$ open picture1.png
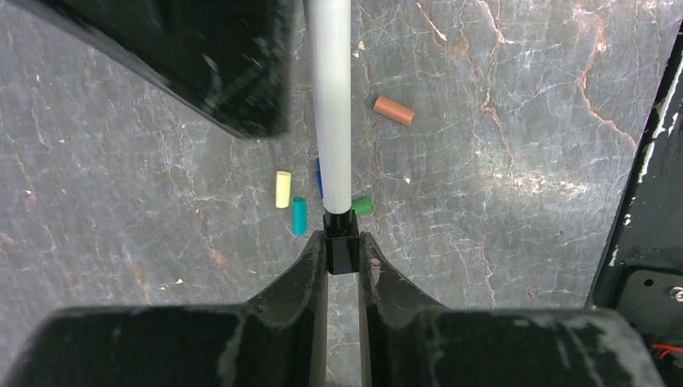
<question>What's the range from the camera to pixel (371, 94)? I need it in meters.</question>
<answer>Around 0.277 metres</answer>
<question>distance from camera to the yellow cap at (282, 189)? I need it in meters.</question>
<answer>Around 0.306 metres</answer>
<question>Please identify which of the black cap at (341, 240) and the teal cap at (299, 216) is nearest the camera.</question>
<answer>The black cap</answer>
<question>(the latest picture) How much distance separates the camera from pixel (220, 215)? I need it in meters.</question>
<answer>Around 0.336 metres</answer>
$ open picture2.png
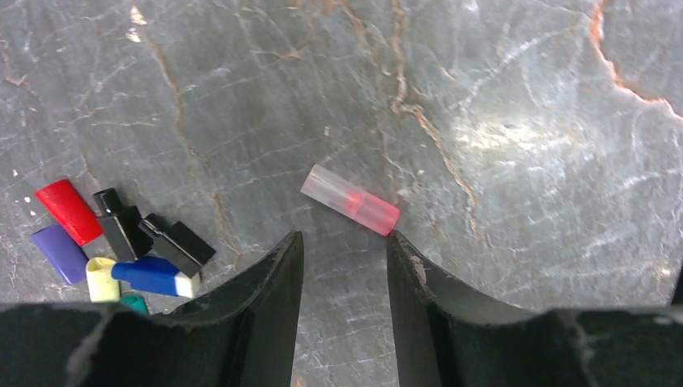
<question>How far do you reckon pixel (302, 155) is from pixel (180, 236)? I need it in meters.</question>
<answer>Around 0.067 metres</answer>
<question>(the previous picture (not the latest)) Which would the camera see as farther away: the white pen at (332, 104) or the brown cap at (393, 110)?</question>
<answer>The brown cap</answer>
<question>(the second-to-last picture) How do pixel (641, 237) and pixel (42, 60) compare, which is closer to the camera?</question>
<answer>Pixel (641, 237)</answer>
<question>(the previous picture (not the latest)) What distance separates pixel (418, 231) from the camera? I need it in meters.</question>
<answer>Around 0.300 metres</answer>
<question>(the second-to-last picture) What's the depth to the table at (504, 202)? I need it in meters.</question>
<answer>Around 0.279 metres</answer>
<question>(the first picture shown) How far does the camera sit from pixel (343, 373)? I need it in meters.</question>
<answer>Around 0.359 metres</answer>
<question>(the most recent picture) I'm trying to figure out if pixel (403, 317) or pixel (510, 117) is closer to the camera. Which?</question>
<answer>Pixel (403, 317)</answer>
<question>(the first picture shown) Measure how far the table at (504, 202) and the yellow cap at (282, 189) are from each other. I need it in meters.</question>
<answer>Around 0.183 metres</answer>
